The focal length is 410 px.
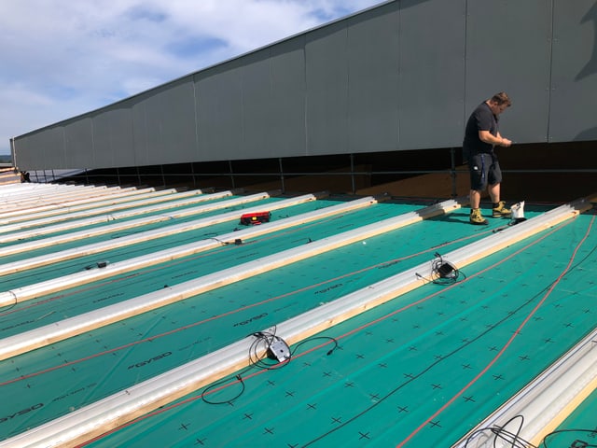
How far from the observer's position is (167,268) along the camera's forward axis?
388cm

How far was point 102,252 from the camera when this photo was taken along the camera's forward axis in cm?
462

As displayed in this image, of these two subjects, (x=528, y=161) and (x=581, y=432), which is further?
(x=528, y=161)

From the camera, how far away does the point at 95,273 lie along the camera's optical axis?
371cm

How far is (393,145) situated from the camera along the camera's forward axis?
6508 mm

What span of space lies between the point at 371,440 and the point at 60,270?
3670mm

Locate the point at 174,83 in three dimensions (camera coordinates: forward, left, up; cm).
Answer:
(1087, 329, 373)

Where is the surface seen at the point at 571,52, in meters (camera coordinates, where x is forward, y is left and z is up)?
(4.77, -3.19, 2.00)

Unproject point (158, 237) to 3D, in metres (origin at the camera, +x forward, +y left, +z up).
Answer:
(5.12, 1.76, -0.17)

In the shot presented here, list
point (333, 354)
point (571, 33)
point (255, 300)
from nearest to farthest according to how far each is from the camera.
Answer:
1. point (333, 354)
2. point (255, 300)
3. point (571, 33)

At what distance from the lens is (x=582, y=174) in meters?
8.02

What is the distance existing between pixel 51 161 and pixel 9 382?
1938cm

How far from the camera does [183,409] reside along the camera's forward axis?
68.9 inches

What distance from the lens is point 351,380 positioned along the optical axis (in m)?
1.87

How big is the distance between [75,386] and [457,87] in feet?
18.6

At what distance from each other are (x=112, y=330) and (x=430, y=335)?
194cm

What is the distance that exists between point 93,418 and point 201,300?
138cm

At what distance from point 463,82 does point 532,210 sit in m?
2.04

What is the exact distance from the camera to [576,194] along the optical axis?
8.09 m

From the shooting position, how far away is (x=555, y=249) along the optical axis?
11.2ft

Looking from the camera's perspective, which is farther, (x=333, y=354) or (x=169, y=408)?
(x=333, y=354)

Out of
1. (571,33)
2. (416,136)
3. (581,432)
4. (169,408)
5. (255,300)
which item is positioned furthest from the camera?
(416,136)

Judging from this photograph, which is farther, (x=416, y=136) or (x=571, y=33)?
(x=416, y=136)
